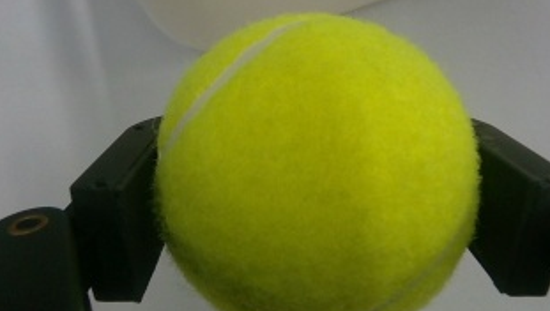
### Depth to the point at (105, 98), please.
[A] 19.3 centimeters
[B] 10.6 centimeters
A

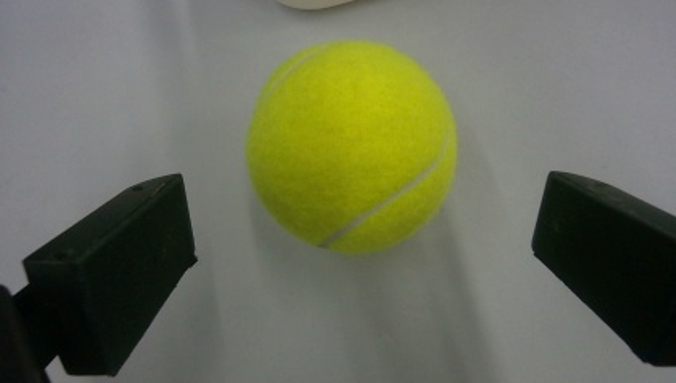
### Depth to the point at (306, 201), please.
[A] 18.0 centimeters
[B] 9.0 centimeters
B

